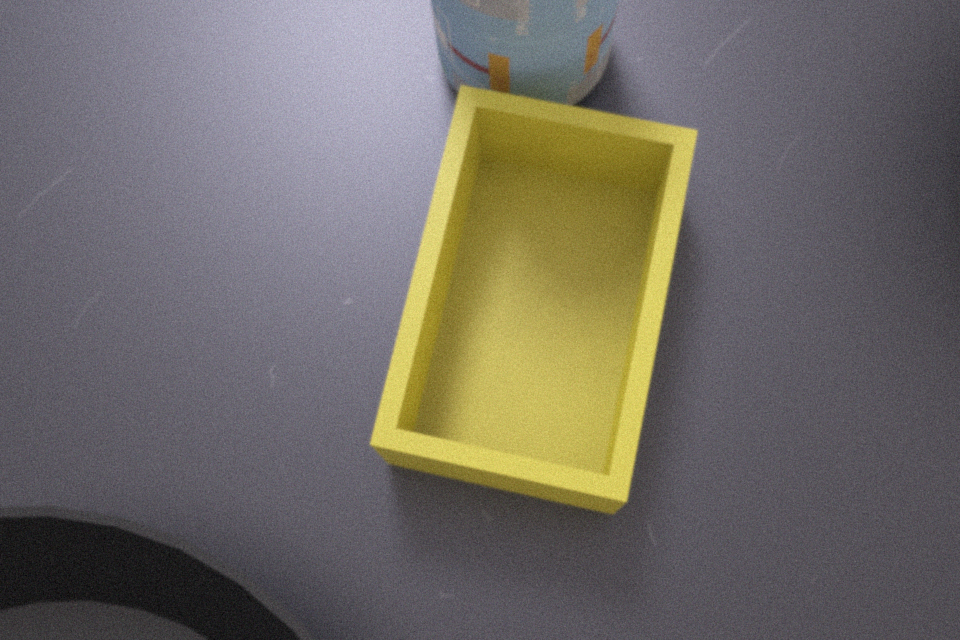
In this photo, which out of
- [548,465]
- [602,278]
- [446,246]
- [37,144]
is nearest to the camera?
[548,465]

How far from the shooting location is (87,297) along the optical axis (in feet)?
1.24

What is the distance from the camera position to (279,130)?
1.289 feet

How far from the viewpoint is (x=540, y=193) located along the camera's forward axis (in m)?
0.38

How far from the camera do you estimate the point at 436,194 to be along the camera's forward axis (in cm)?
33.7

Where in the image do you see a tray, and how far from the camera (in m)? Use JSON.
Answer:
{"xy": [537, 300], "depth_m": 0.370}

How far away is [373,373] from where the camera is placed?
0.37m

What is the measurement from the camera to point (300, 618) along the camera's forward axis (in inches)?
13.73

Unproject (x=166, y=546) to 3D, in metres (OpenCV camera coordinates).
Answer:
(-0.091, 0.066, 0.313)

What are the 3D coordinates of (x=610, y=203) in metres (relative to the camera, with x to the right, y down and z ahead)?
(0.046, -0.041, 0.378)

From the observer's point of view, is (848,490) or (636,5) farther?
(636,5)

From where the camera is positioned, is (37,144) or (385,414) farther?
(37,144)

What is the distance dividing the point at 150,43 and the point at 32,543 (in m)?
0.19

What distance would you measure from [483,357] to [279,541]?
0.298 ft

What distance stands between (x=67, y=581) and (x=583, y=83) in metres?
0.24

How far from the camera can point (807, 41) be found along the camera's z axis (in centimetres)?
39.5

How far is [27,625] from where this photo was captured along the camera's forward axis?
347 mm

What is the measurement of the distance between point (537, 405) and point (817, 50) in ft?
0.55
